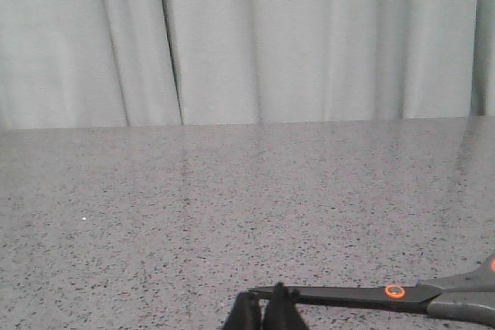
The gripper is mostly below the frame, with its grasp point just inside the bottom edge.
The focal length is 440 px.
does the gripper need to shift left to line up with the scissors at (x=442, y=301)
No
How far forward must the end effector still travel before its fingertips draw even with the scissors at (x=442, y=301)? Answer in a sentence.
The forward offset of the scissors at (x=442, y=301) from the gripper's fingertips along the tool axis is 0.107 m.
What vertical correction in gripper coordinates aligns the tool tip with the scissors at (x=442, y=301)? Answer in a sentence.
The gripper's vertical error to the scissors at (x=442, y=301), expressed in its own frame, is 0.065 m down.
